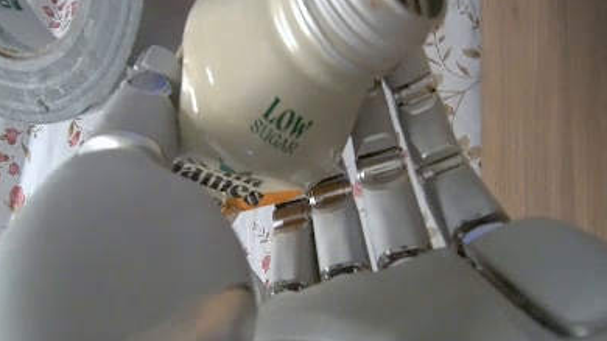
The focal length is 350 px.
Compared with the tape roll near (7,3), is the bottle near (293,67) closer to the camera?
Yep.
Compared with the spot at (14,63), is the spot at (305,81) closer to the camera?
Yep.
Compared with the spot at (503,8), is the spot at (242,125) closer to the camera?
Yep.
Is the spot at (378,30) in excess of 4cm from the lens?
Yep.
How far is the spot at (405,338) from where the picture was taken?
Approximately 6.1cm.
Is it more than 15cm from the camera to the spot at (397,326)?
Nope.
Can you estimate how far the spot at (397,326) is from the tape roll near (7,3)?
Approximately 20.3cm.
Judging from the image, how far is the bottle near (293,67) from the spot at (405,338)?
Approximately 5.8cm.
